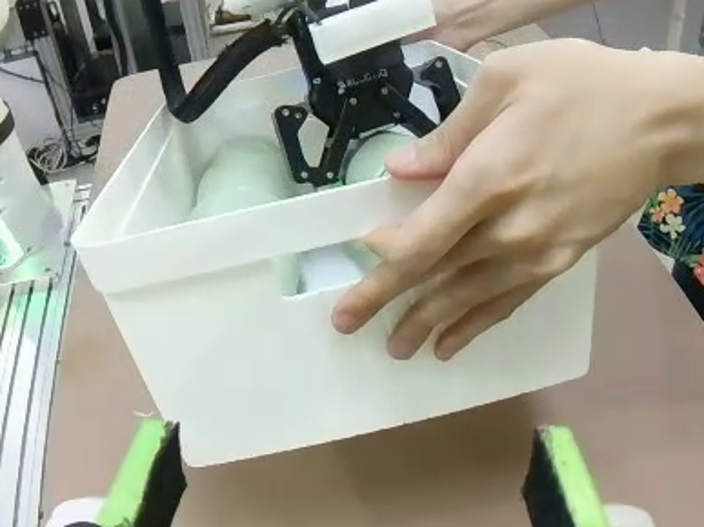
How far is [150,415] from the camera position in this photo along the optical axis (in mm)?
536

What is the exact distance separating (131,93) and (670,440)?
870 millimetres

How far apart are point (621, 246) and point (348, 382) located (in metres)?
0.416

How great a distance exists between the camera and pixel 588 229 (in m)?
0.259

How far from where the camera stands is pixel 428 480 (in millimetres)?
479

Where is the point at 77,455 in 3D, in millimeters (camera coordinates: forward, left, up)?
(505, 230, -165)

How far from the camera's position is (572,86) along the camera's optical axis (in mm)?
248

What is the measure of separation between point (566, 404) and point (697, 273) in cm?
25.6

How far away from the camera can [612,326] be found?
576mm

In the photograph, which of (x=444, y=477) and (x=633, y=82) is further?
(x=444, y=477)

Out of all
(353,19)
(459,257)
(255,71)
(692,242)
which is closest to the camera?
(459,257)

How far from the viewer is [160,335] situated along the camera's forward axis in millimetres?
330

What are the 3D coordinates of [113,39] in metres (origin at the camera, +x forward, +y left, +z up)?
(2.274, 0.903, 0.855)

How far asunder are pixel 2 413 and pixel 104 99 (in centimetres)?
216.6

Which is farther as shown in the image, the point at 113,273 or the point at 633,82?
the point at 113,273

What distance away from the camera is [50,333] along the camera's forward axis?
80.0 cm

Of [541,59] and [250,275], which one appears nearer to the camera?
[541,59]

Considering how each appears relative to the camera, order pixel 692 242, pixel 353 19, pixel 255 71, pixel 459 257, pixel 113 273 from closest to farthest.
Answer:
1. pixel 459 257
2. pixel 113 273
3. pixel 353 19
4. pixel 692 242
5. pixel 255 71

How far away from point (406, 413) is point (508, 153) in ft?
0.626

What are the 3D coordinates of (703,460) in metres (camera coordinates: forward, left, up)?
(0.465, -0.287, -0.162)

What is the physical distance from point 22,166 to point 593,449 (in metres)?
0.818

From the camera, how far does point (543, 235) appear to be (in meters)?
0.258

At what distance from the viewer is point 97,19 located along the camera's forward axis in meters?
2.551
